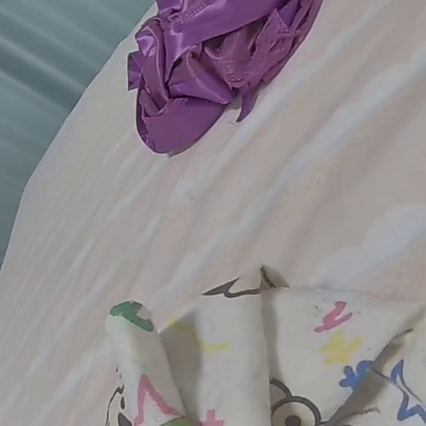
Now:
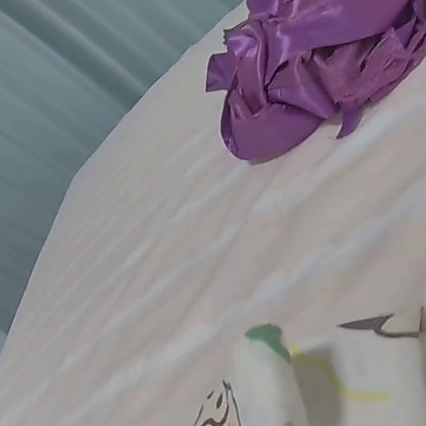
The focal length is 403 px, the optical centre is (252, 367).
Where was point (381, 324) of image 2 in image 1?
[229, 287]
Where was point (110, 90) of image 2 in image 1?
[53, 96]
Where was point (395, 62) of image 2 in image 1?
[281, 41]
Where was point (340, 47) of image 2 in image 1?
[228, 35]
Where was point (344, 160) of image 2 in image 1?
[241, 141]
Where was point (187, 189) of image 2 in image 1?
[119, 187]
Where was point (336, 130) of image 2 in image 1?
[237, 114]
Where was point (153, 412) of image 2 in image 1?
[103, 396]
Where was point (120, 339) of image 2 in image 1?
[73, 337]
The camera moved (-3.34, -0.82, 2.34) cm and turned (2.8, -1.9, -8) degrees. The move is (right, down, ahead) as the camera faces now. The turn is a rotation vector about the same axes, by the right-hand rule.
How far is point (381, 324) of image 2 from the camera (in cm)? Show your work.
Same point in image 1: (229, 287)
Lens distortion: small
Corrected for the turn = (229, 287) rotated by (-2.8, 1.9, 8) degrees = (252, 306)
Parallax in x = 252 - 381 = -129 px
Pixels from centre = 252 - 252 = 0 px
Depth = (focal length * move right - pixels from centre * move ahead) / parallax = (403 * (-3.34) - 0 * 2.34) / (-129) = (-1346.02 - 0) / (-129) = -1346.02 / (-129) = 10.4 cm
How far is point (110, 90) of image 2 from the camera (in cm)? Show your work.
Same point in image 1: (53, 96)
Lens distortion: too large to triangulate
Depth: about 124.4 cm
